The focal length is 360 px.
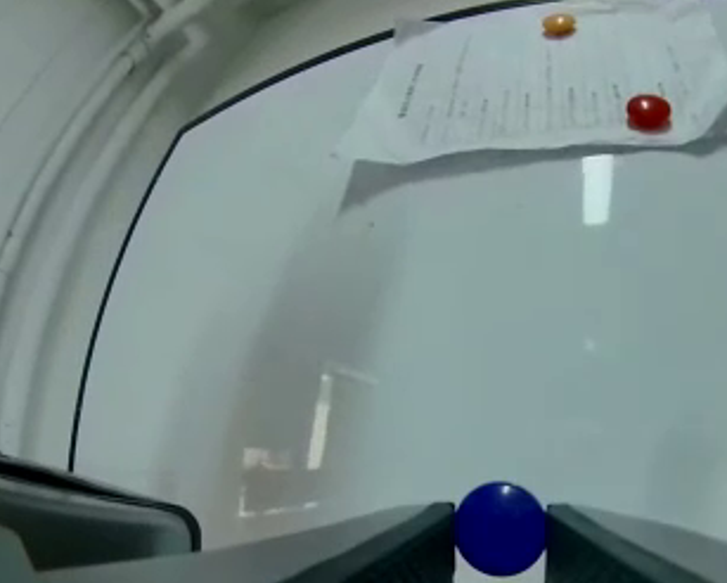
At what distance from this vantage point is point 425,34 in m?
0.342

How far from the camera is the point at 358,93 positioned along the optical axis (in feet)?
1.158

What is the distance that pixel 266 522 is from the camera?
21.2cm

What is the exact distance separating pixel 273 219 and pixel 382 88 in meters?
0.152

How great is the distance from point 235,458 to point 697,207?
0.337 metres

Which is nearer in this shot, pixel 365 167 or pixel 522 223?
pixel 522 223

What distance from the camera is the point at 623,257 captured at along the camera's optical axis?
153mm

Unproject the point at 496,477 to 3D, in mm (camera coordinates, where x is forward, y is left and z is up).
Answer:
(147, -59, -89)

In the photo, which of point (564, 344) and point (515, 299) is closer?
point (564, 344)

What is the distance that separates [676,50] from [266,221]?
369 mm

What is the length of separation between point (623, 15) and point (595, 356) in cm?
31.6

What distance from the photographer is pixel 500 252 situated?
0.195m

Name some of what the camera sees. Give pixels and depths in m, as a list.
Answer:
- orange magnet (555, 24): 0.252 m
- small round blue magnet (500, 529): 0.091 m

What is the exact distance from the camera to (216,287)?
1.103ft

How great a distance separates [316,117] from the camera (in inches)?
14.64

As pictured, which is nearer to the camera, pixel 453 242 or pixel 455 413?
pixel 455 413

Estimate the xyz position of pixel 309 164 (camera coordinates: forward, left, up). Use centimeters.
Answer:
(33.7, 5.3, 11.5)

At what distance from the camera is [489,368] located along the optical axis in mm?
171
